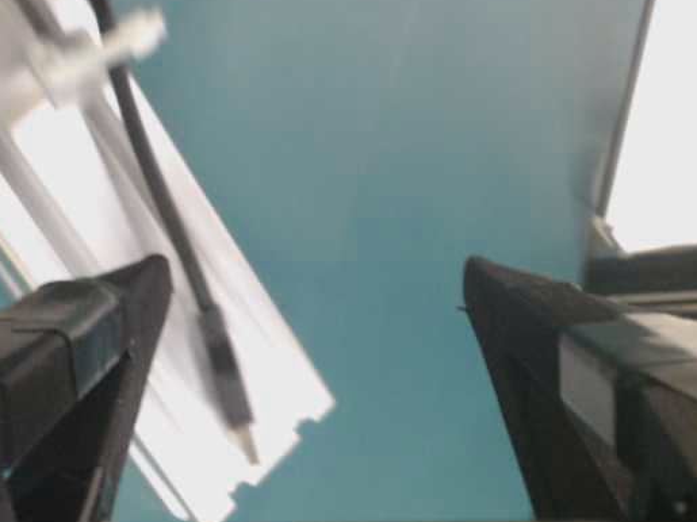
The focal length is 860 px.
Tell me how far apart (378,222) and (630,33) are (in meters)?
0.197

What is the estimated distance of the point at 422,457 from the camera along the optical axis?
34.3 cm

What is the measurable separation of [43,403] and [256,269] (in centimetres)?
20.3

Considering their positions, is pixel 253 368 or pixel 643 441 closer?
pixel 643 441

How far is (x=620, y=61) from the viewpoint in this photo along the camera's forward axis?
43.4 centimetres

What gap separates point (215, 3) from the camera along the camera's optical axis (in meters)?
0.299

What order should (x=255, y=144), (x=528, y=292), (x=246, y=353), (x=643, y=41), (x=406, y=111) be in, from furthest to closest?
(x=643, y=41)
(x=406, y=111)
(x=255, y=144)
(x=246, y=353)
(x=528, y=292)

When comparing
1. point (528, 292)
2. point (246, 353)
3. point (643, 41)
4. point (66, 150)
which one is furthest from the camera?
point (643, 41)

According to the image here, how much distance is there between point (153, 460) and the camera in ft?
0.847

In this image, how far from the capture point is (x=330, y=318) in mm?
321

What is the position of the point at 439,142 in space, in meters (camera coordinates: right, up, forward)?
(0.038, 0.049, 0.358)

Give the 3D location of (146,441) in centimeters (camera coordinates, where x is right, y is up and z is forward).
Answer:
(-5.9, -5.2, 25.2)

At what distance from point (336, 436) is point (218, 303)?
84 mm

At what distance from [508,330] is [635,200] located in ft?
1.049

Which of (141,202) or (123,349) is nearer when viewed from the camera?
(123,349)

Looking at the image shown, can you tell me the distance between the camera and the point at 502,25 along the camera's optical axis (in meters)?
0.384

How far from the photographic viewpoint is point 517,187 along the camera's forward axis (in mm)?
384

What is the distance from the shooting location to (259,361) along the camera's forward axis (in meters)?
0.273

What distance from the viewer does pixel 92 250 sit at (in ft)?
0.795

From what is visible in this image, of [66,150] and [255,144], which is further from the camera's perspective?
[255,144]

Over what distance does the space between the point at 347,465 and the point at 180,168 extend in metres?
0.132

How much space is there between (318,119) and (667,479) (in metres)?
0.255

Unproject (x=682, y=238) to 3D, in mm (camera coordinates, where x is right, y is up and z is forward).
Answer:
(176, 12, 455)
